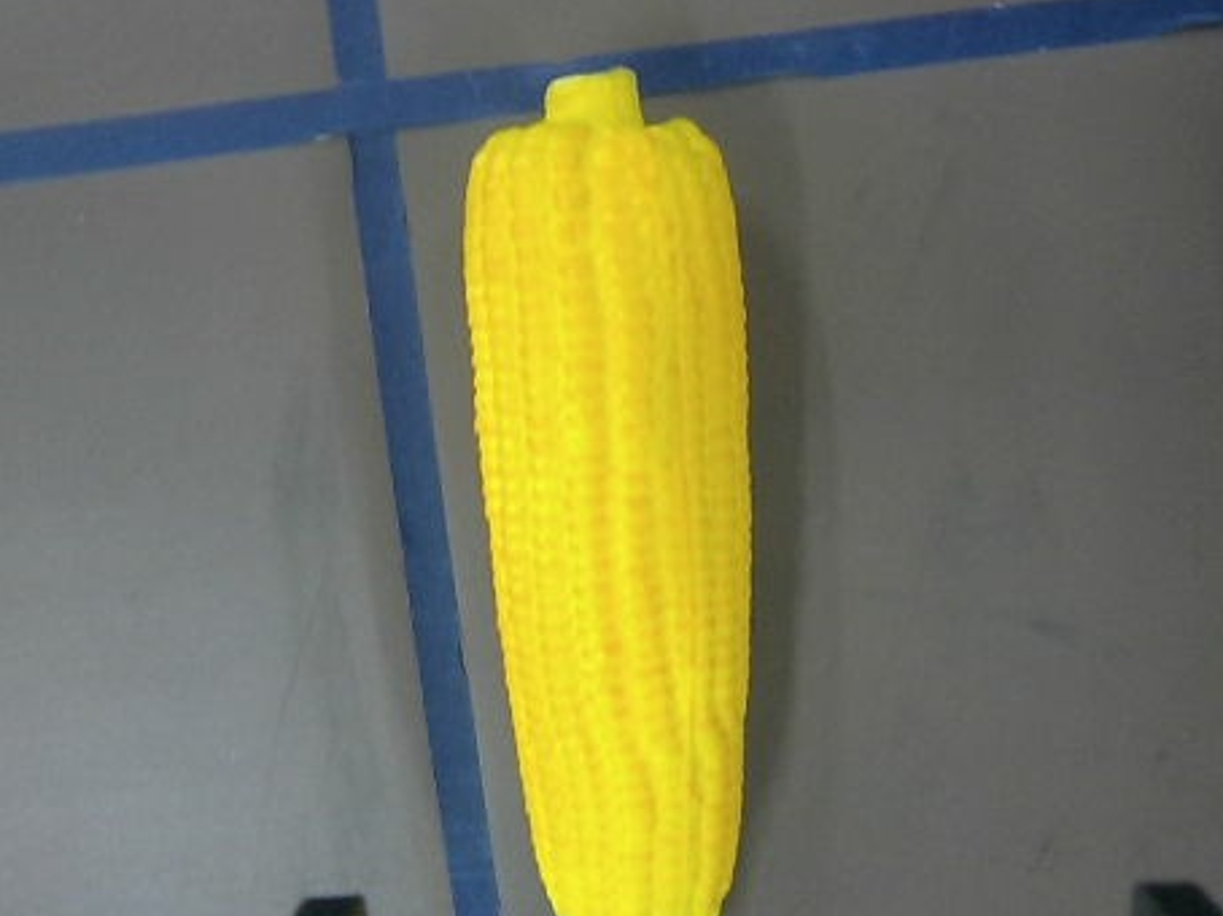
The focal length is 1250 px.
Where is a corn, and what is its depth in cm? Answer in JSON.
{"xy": [604, 300], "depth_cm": 20.8}
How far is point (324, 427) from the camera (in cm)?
25.5
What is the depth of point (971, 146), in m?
0.251
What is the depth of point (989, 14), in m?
0.248
